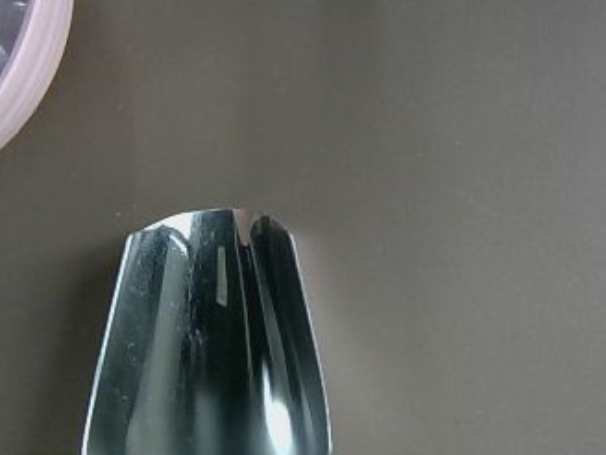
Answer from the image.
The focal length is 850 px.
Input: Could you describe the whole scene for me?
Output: A shiny, curved metal piece that looks like a scoop reaches in from the bottom edge over a plain grey-brown surface. Part of a pale pink, rounded rim shows in the upper left corner. The rest of the surface is mostly bare.
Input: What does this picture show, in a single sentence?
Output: It shows a polished, scoop-like metal piece over a plain grey-brown surface, with the edge of a pale pink rounded object in the corner.
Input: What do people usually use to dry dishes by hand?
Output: A tea towel
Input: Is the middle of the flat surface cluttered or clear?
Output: The middle of the surface is clear.
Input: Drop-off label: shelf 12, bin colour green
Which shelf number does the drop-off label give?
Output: The label gives shelf 12.
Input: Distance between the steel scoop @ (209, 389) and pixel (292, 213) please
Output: 8.3 cm
